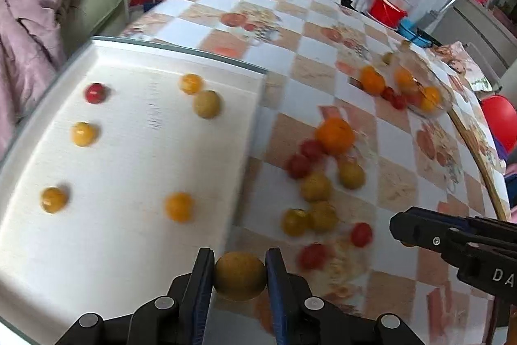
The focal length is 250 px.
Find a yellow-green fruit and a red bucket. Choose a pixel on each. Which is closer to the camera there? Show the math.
Yellow-green fruit: pixel (240, 276), depth ≈ 10.6 cm
Red bucket: pixel (387, 6), depth ≈ 134.7 cm
Compare the depths: 10.6 < 134.7
Closer to the camera: yellow-green fruit
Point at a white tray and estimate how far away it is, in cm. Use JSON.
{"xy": [33, 251], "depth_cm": 15.5}
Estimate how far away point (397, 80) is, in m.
0.31
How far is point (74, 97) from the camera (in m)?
0.22
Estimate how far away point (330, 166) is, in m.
0.24
